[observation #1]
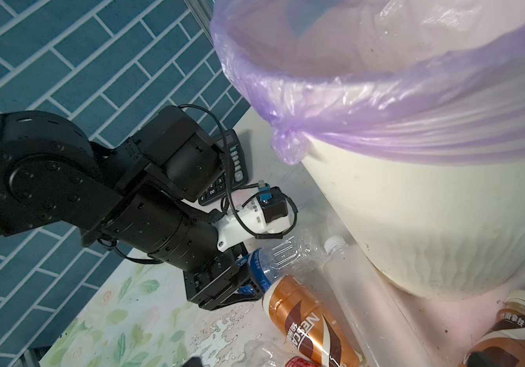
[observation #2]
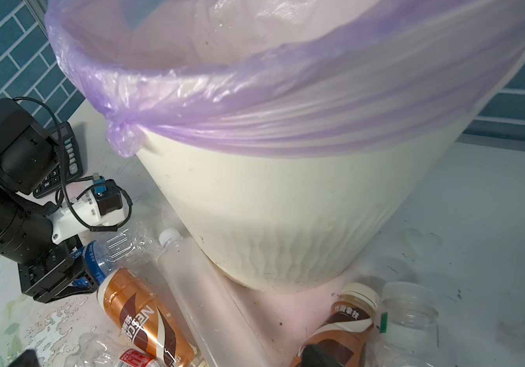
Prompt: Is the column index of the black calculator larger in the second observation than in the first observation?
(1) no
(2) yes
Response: (1)

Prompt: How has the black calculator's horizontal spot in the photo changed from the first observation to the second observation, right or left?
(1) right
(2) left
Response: (2)

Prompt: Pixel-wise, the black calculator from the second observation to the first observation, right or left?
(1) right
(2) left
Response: (1)

